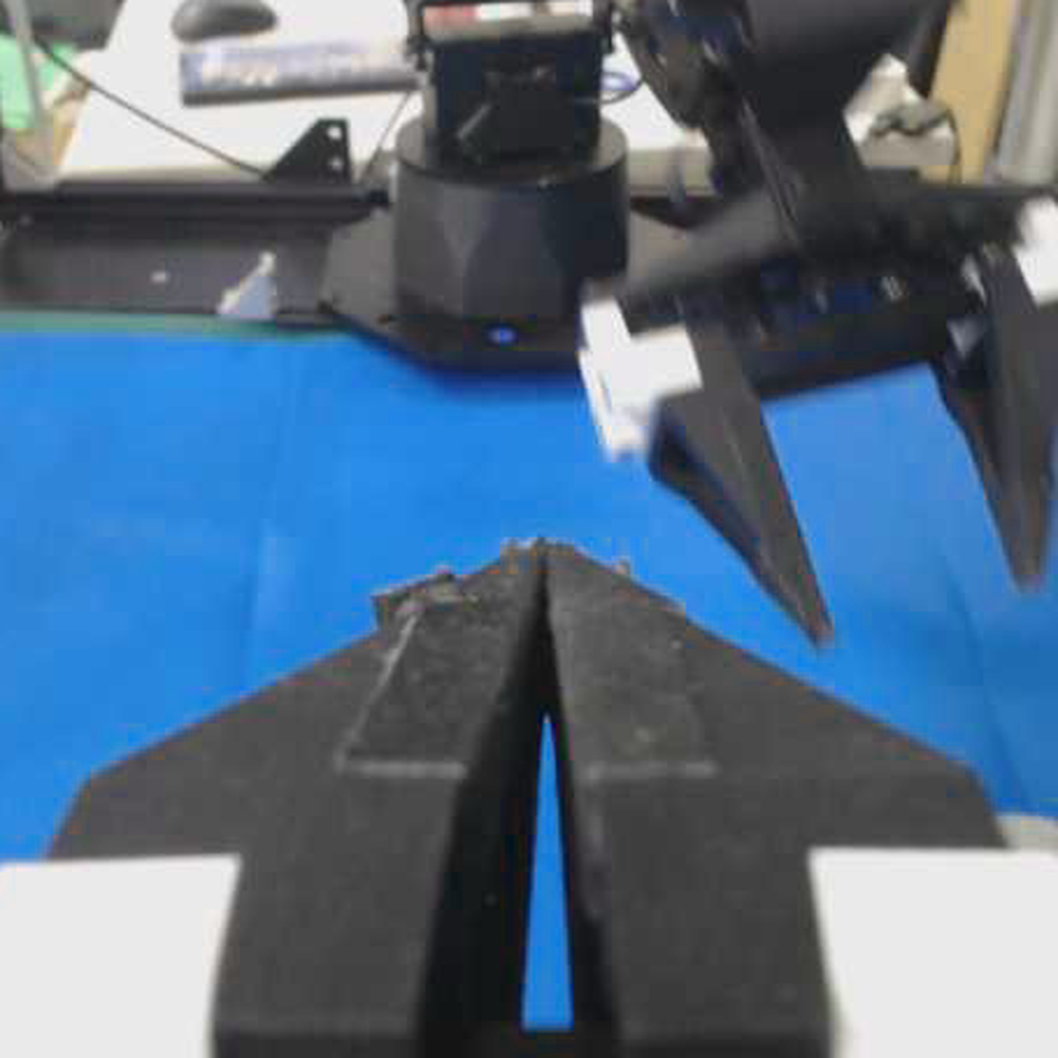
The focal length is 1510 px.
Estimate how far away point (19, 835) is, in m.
0.504
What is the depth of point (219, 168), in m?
1.071
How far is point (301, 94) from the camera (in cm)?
124.4
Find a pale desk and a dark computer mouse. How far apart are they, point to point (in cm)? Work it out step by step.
Pale desk: pixel (347, 5), depth: about 140.2 cm
Dark computer mouse: pixel (222, 8), depth: about 134.9 cm
Offset across the image: about 10.6 cm
Depth offset = 140.2 - 134.9 = 5.3 cm
Straight-line distance = sqrt(offset across the image^2 + depth offset^2) = sqrt(10.6^2 + 5.3^2) = 11.9 cm
